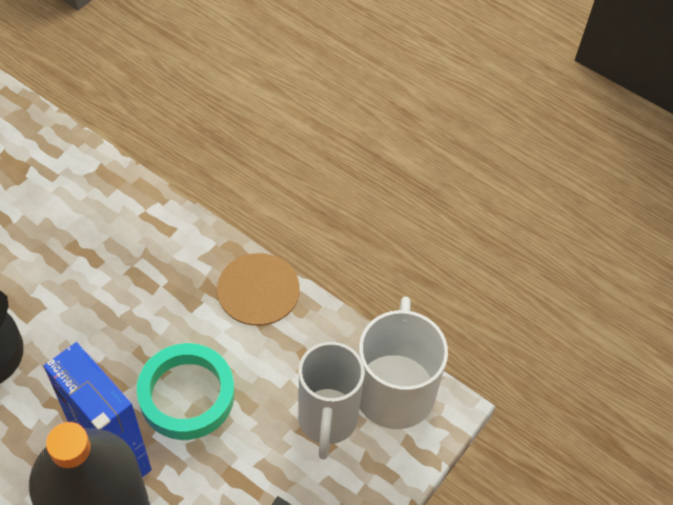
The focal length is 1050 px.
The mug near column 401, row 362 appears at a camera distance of one hundred seventeen centimetres.
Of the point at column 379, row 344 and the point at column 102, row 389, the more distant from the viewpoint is the point at column 379, row 344.
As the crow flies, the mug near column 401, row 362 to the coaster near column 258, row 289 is nineteen centimetres.
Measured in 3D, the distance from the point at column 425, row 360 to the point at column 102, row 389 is thirty-seven centimetres.
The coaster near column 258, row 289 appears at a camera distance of one hundred twenty-one centimetres.
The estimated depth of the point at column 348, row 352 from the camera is one hundred six centimetres.
